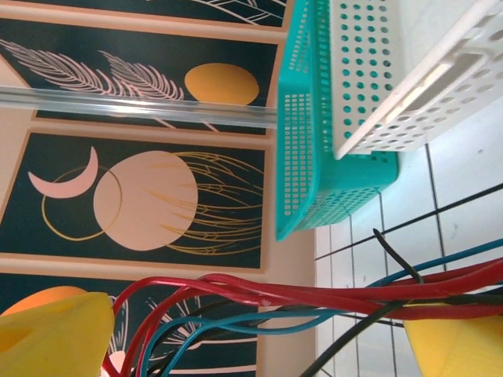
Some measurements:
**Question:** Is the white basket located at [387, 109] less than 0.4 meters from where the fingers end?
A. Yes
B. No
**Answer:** A. Yes

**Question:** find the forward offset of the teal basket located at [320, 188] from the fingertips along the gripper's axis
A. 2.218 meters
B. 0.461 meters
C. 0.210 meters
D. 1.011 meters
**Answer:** C. 0.210 meters

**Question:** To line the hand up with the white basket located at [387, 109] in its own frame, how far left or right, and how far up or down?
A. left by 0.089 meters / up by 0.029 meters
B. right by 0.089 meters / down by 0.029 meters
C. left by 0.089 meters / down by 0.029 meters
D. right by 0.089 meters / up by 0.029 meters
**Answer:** D. right by 0.089 meters / up by 0.029 meters

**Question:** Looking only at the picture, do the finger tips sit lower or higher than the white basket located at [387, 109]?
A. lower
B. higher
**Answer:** A. lower

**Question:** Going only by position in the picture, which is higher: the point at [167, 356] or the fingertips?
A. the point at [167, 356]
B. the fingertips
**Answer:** B. the fingertips

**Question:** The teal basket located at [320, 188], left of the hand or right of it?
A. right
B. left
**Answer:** A. right

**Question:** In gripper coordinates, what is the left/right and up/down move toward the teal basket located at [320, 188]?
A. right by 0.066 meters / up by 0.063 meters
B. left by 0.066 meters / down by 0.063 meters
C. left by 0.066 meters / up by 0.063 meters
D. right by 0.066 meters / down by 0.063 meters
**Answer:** D. right by 0.066 meters / down by 0.063 meters

